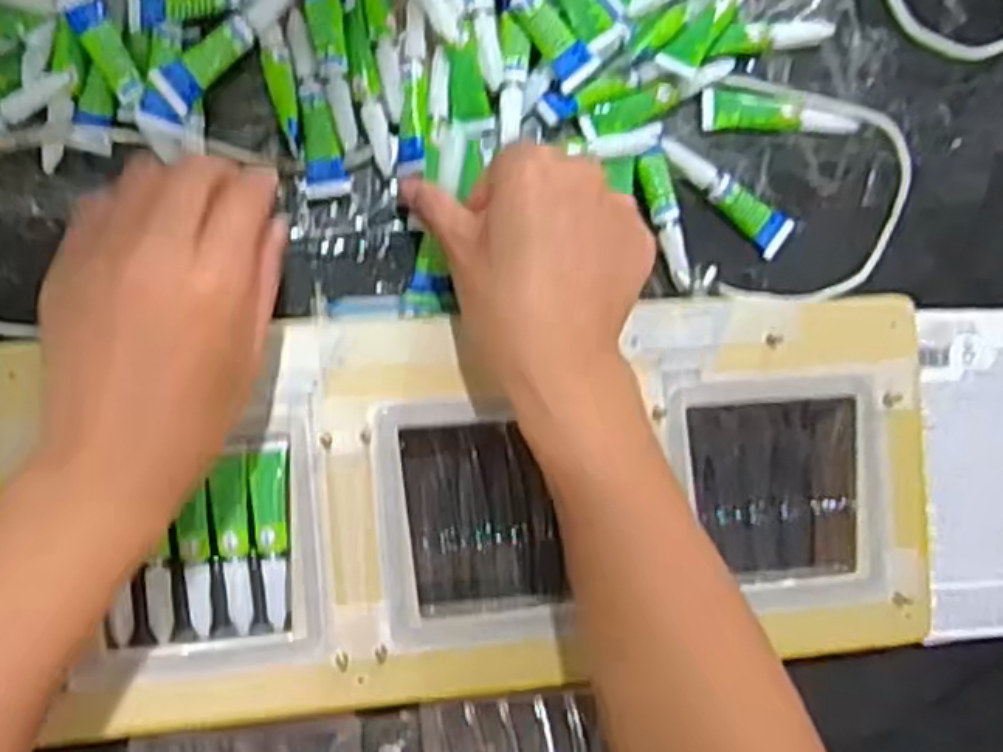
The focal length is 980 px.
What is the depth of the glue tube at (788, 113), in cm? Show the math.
Endpoints: (699, 119), (859, 122)
Real size ≈ 8.1 cm
Size in pixels = sqrt((859 - 699)^2 + (122 - 119)^2) = 160 px
Depth = focal length * real size / size in pixels = 980 * 8.1 / 160 = 49.6 cm
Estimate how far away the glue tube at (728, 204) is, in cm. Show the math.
Endpoints: (658, 144), (788, 239)
Real size ≈ 8.0 cm
Size in pixels = sqrt((788 - 658)^2 + (239 - 144)^2) = 161 px
Depth = focal length * real size / size in pixels = 980 * 8.0 / 161 = 48.7 cm
